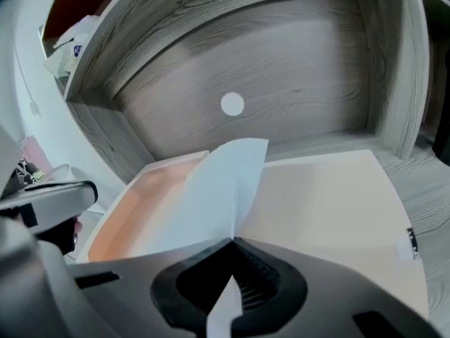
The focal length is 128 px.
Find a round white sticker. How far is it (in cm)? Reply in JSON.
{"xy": [232, 104], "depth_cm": 24.9}
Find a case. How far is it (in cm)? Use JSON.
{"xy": [330, 208], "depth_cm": 14.0}
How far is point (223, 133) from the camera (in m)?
0.299
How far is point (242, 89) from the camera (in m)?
0.226
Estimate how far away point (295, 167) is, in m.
0.206
